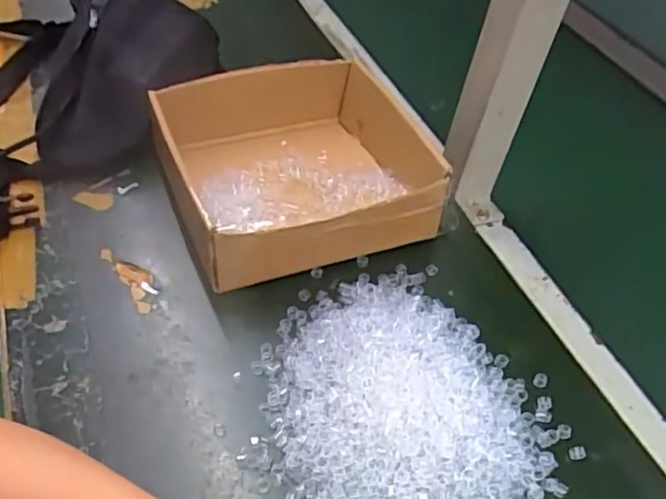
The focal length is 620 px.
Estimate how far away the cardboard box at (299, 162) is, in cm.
54.6
